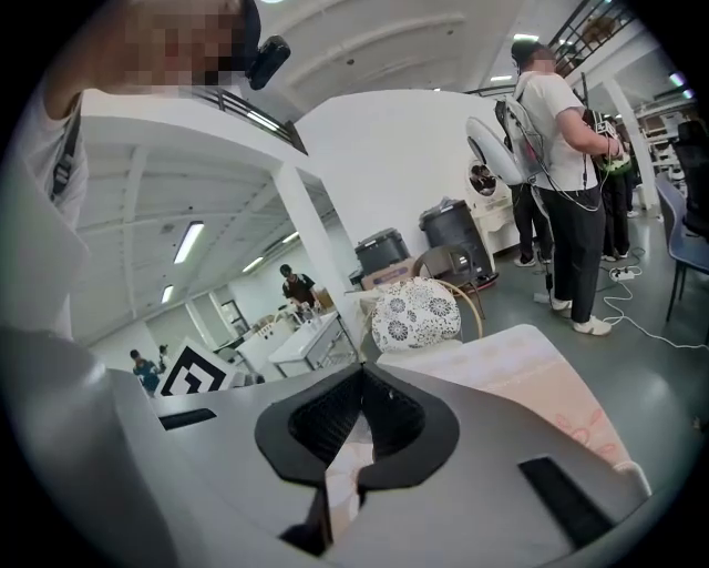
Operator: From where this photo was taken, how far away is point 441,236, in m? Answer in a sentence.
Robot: Along the camera's viewing axis, point 441,236 is 1.594m out.
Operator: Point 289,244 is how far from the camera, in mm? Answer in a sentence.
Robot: Along the camera's viewing axis, point 289,244 is 4583mm out.
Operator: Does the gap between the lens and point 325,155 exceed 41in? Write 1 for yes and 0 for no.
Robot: 1
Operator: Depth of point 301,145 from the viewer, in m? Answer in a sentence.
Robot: Point 301,145 sits 2.359m from the camera.
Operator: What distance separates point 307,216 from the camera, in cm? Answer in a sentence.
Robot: In this image, the depth of point 307,216 is roughly 175.9cm.
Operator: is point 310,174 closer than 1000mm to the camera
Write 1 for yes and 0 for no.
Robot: 0
